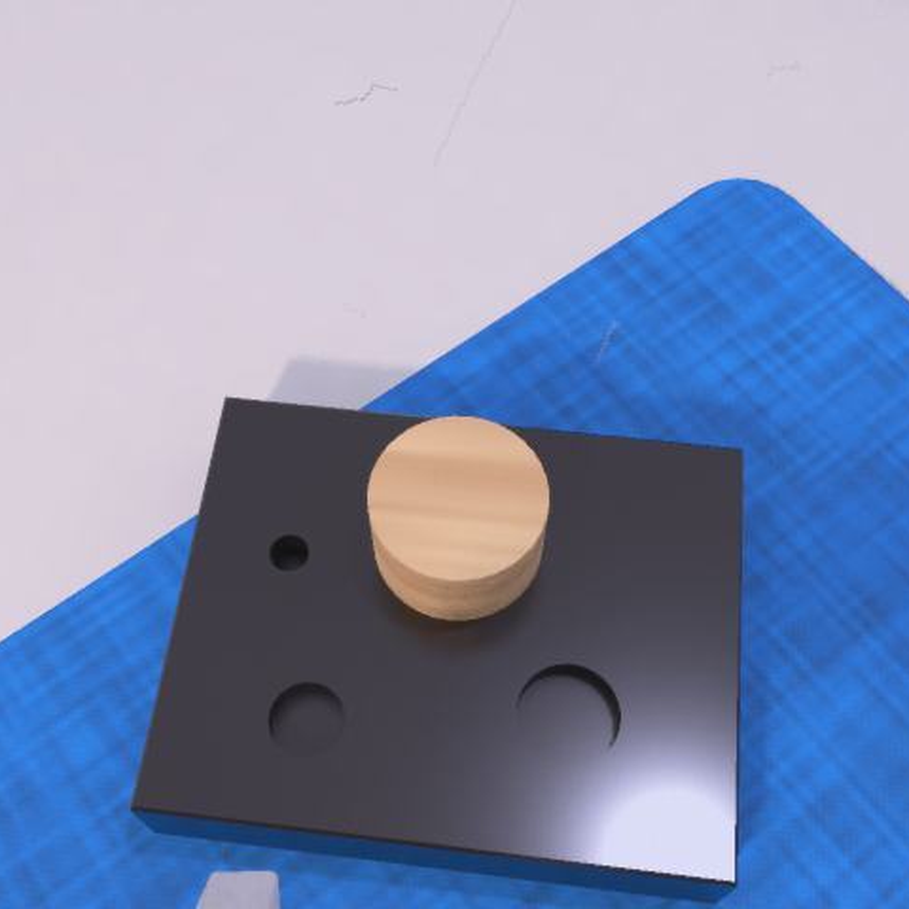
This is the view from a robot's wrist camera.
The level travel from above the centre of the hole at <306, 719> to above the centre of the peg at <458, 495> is 3.2 cm.
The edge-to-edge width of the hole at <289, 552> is 0.6 cm.
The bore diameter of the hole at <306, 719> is 1.0 cm.
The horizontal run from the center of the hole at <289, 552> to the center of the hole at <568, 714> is 4.4 cm.
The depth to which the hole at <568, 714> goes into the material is 0.4 cm.
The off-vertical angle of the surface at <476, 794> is 90°.
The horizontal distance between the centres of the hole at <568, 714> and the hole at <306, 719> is 3.4 cm.
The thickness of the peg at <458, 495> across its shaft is 2.4 cm.
